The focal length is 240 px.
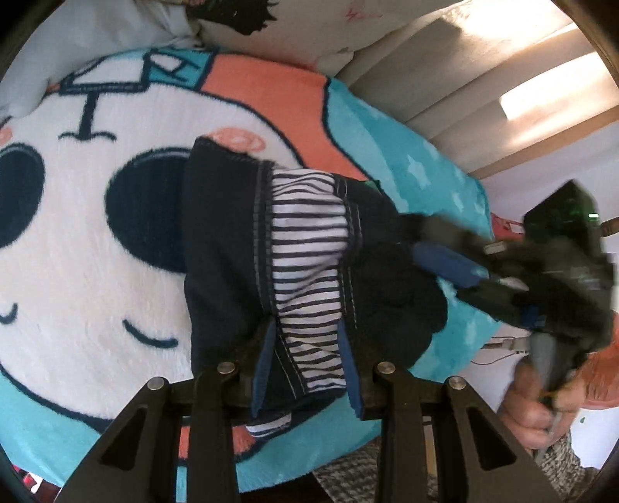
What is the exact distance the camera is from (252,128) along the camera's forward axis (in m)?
0.169

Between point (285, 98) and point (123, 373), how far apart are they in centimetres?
25.4

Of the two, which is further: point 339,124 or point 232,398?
point 339,124

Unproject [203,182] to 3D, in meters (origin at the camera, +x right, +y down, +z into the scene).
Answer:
(-0.054, -0.039, 0.111)

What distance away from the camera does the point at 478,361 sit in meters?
0.717

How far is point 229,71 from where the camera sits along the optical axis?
6.53 inches

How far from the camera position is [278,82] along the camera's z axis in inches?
7.56

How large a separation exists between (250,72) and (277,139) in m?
0.090

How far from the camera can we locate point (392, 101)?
308mm

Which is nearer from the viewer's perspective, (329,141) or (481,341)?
(329,141)

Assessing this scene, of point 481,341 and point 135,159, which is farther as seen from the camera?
point 481,341

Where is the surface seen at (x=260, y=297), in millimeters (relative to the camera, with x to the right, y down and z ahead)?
(-22, 18, 109)

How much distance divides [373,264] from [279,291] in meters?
0.054

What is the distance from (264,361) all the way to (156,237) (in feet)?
0.314

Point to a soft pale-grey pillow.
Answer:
(101, 30)

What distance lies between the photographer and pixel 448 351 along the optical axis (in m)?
0.254

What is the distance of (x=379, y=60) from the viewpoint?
222mm

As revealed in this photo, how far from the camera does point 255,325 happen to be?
10.7 cm
